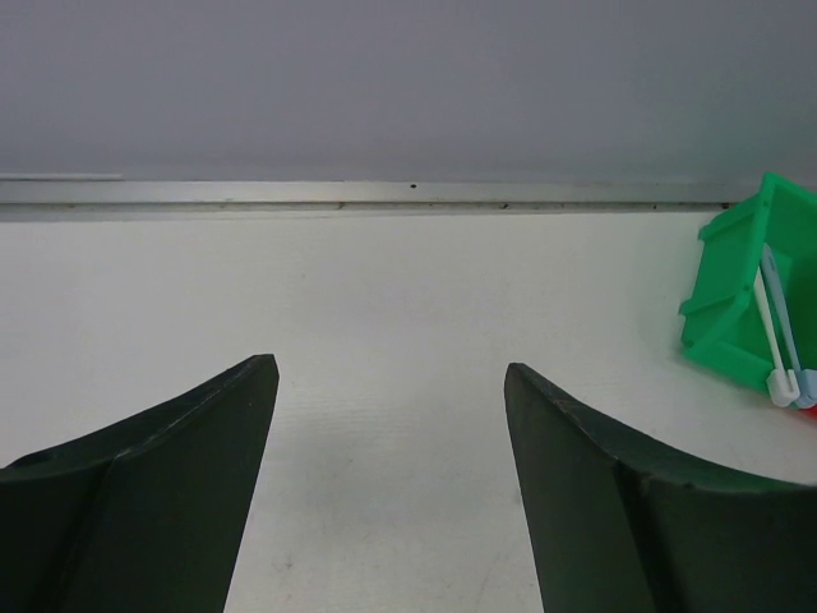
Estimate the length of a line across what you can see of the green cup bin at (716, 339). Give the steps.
Actual size ≈ 17.2 cm
Edges: (748, 199), (748, 386)
Apparent size = 386 − 199 = 187 px
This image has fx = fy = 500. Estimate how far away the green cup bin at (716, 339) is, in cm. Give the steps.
Distance = focal length × actual size ÷ apparent size = 500 × 17.2 ÷ 187 = 46.0 cm
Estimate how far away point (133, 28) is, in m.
0.293
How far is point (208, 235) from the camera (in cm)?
43.0
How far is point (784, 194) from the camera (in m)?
0.457
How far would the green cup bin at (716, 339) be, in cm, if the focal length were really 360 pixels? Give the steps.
Distance = focal length × actual size ÷ apparent size = 360 × 17.2 ÷ 187 = 33.1 cm
